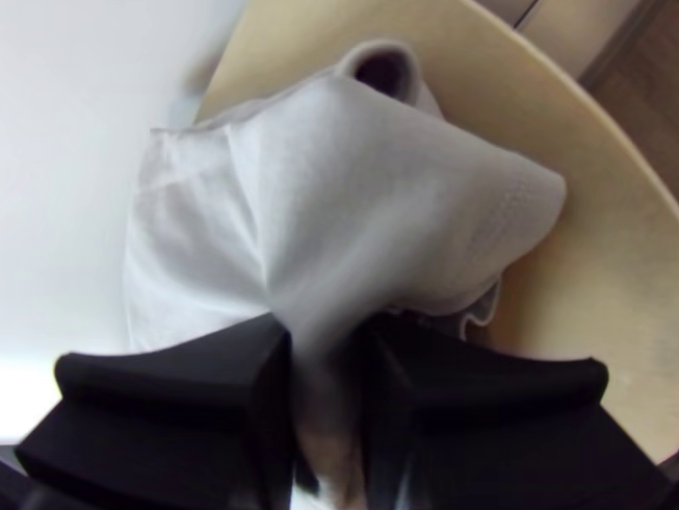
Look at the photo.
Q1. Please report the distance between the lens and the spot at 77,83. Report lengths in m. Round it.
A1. around 0.20 m

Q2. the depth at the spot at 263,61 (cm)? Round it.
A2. around 16 cm

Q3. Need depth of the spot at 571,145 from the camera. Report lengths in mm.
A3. around 74 mm

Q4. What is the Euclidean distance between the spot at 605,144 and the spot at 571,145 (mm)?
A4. around 10 mm

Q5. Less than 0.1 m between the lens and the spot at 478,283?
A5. yes

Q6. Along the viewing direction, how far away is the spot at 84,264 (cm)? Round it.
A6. around 36 cm

